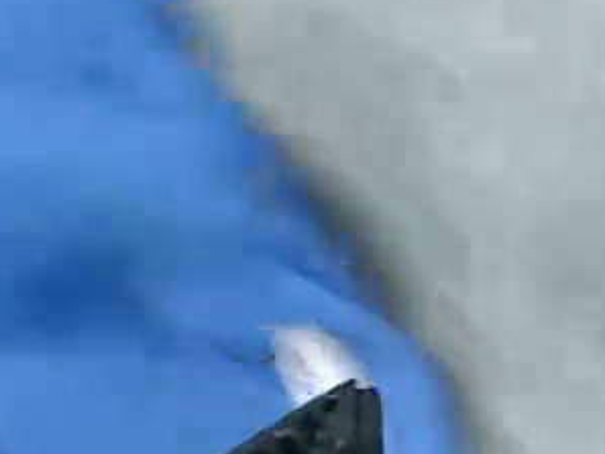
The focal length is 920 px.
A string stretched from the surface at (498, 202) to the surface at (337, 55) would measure 1.5 inches.
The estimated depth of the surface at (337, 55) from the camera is 6.3 inches.
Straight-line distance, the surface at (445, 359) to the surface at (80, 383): 2.6 inches.
